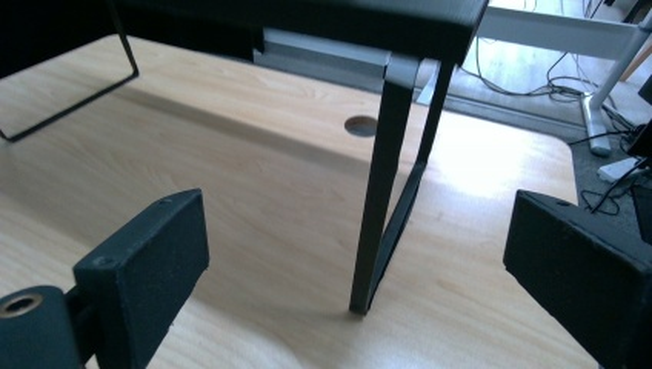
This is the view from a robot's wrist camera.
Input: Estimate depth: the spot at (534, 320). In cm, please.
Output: 25.9 centimetres
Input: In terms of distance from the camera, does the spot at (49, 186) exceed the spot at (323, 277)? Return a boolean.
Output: true
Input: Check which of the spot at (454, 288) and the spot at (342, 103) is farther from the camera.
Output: the spot at (342, 103)
